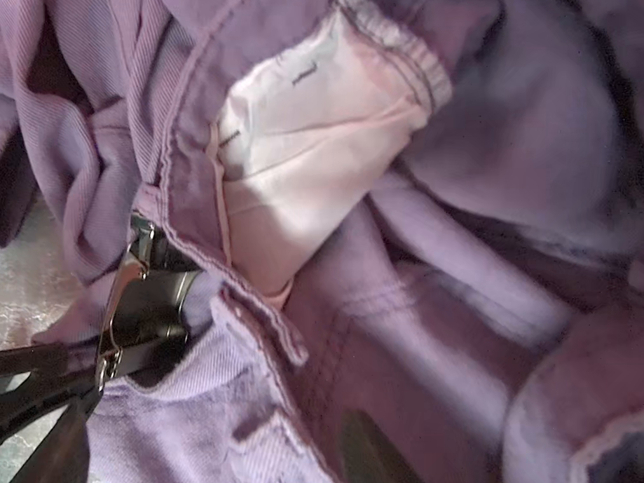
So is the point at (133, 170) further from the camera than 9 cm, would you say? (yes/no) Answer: Yes
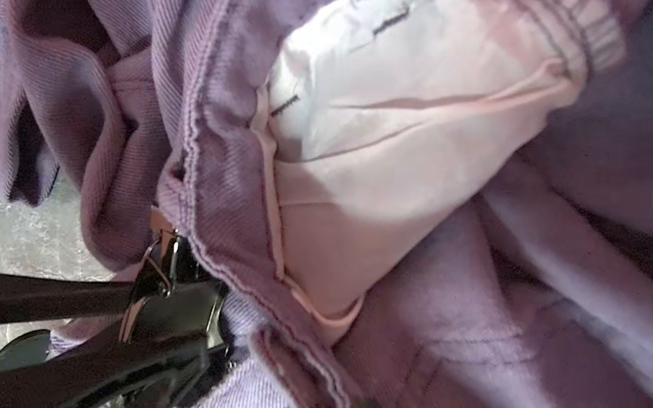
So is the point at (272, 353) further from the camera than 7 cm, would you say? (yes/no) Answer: Yes
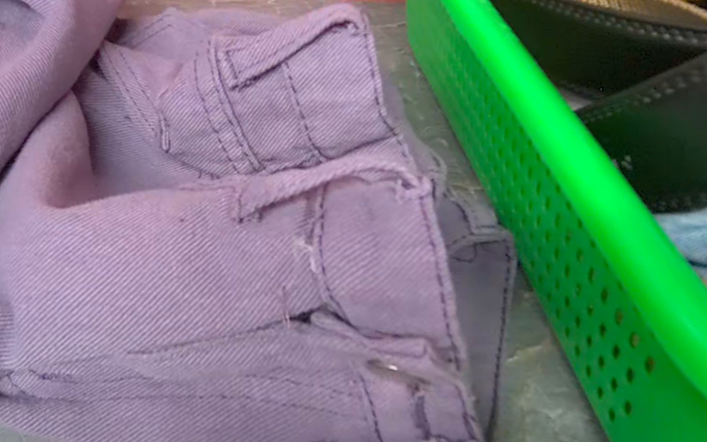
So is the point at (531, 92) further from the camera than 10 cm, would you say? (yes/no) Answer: Yes
